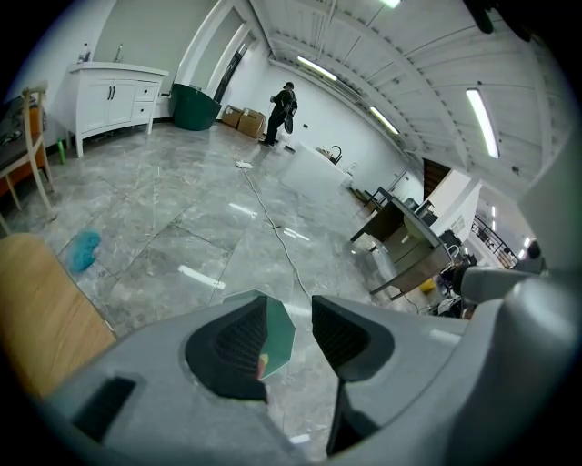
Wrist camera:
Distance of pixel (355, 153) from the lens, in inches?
about 179.1 inches

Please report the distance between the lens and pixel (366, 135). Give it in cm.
about 408.8 centimeters

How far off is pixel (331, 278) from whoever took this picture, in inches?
about 39.8 inches

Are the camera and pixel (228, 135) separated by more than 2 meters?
yes

